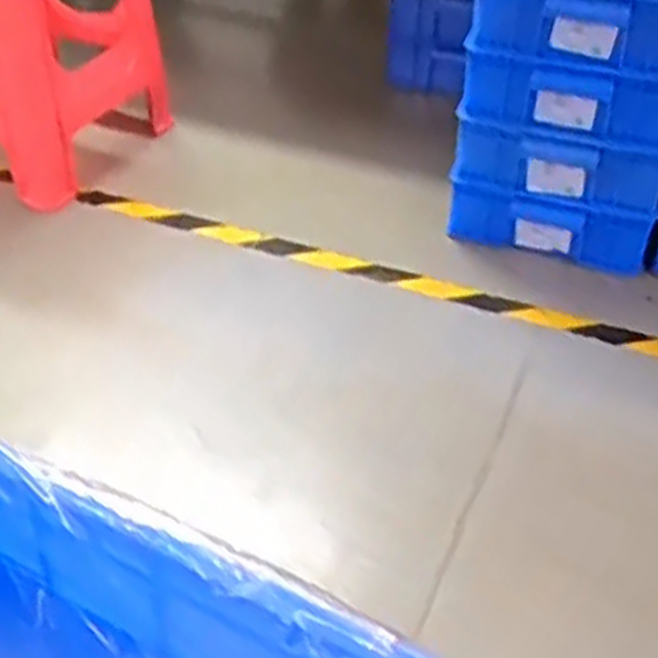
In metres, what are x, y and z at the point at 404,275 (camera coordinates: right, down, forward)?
(0.107, -0.077, 1.427)

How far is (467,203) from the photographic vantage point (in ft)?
4.730

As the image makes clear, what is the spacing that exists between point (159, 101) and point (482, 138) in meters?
0.572

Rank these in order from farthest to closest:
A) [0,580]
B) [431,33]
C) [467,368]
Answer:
[431,33] > [467,368] > [0,580]

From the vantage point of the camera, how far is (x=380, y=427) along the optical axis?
1270 mm

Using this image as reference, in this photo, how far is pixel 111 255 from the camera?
4.673 ft

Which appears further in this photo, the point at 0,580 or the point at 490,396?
the point at 490,396

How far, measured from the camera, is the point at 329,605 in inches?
21.38

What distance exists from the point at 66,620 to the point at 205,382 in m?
0.695

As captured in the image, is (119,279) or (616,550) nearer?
(616,550)

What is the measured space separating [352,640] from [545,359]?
0.835 metres

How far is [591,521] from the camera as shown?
1.225 metres

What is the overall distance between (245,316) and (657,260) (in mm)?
584

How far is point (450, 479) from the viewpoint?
4.037 feet

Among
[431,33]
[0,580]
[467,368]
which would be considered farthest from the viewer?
[431,33]

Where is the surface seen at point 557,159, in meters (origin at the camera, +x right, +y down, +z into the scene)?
(0.308, -0.229, 1.349)

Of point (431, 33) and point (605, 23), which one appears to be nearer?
point (605, 23)

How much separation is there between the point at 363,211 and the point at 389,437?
0.361 metres

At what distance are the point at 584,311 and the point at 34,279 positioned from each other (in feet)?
2.527

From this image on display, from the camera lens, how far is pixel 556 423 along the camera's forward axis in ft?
4.067

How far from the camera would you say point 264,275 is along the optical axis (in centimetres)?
142.1

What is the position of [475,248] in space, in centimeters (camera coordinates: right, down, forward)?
(21.5, -11.9, 147.3)

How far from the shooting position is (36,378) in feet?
4.368
